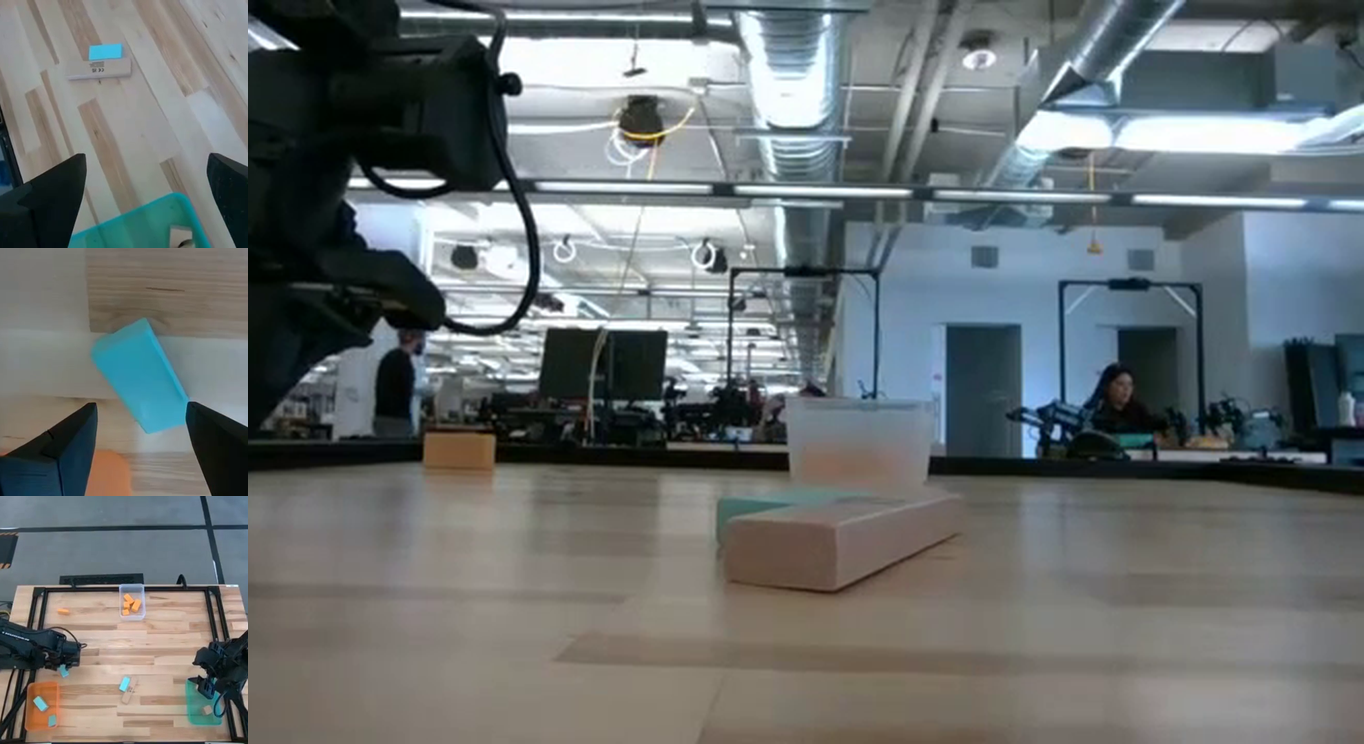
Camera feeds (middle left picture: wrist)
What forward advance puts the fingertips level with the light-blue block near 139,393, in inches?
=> 0.5 in
